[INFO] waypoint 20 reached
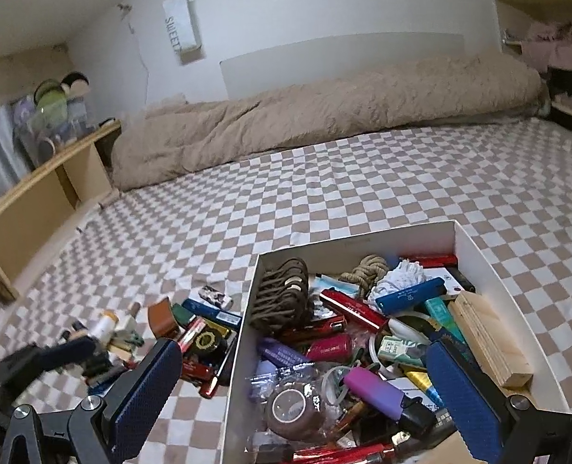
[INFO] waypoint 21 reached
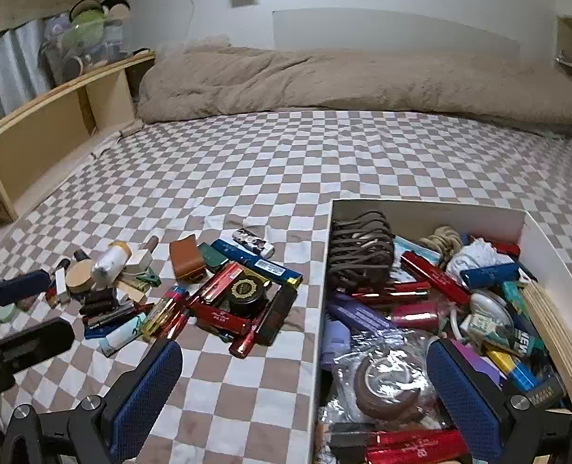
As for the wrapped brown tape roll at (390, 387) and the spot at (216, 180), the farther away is the spot at (216, 180).
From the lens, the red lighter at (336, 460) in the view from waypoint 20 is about 16 centimeters away.
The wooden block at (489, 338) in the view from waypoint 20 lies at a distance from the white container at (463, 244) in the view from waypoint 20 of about 14 centimeters.
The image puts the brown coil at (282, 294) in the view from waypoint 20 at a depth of 29 centimeters.
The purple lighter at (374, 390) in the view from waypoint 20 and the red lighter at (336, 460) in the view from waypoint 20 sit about 6 centimeters from each other.
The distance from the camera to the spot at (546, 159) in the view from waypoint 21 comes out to 60 centimeters.
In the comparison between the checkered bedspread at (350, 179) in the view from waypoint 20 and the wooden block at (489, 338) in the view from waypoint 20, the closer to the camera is the wooden block.
